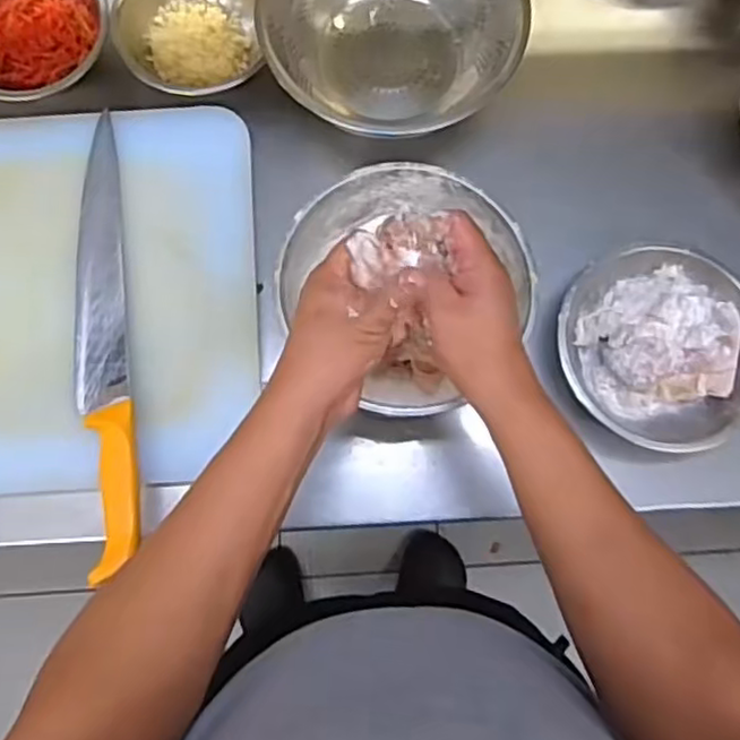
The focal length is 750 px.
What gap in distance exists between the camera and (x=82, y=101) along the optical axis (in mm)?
729

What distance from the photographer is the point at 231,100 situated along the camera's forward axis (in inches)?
27.41

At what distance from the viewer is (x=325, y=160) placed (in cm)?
74.5

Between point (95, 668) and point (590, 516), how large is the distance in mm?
288

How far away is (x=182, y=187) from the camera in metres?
0.67

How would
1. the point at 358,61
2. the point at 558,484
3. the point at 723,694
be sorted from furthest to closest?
the point at 358,61
the point at 558,484
the point at 723,694

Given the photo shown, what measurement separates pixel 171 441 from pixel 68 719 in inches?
10.90

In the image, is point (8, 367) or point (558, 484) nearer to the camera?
point (558, 484)

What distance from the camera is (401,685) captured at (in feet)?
1.29

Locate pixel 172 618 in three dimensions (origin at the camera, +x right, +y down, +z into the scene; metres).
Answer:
(-0.110, 0.138, 0.426)

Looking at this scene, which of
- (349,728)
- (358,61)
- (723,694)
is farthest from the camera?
(358,61)

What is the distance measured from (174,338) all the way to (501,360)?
0.30 m

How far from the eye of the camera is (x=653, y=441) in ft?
2.05

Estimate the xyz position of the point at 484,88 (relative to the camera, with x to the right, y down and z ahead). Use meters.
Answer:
(0.100, -0.244, 0.638)

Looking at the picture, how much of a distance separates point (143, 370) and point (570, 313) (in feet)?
1.21

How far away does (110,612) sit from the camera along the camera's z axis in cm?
41.9

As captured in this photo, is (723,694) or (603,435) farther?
(603,435)

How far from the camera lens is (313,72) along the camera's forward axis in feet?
2.26

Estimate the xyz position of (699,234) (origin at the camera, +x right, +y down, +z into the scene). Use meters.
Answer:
(0.315, -0.130, 0.722)

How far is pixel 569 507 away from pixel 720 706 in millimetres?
121

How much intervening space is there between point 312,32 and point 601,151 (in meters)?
0.30

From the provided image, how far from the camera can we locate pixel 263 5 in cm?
64.4

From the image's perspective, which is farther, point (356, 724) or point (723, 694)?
point (723, 694)
